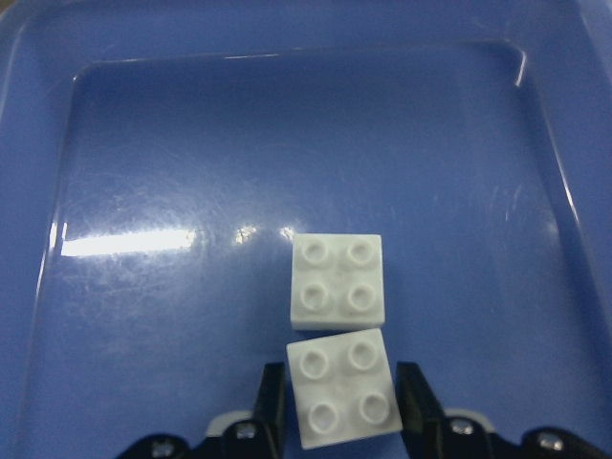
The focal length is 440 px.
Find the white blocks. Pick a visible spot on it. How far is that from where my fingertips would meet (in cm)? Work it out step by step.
Where the fingertips would meet: pixel (341, 392), depth ≈ 16.0 cm
White blocks: pixel (338, 298), depth ≈ 15.0 cm
Ahead = object depth − fingertip depth = 15.0 − 16.0 = -1.0 cm
Right of the fingertips ≈ -0.2 cm
Down from the fingertips ≈ -3.5 cm
Straight-line distance = √(ahead² + right² + down²) = √((-1.0)² + (-0.2)² + (-3.5)²) = 3.6 cm
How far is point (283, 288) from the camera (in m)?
0.172
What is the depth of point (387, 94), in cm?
20.5
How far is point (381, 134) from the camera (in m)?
0.197
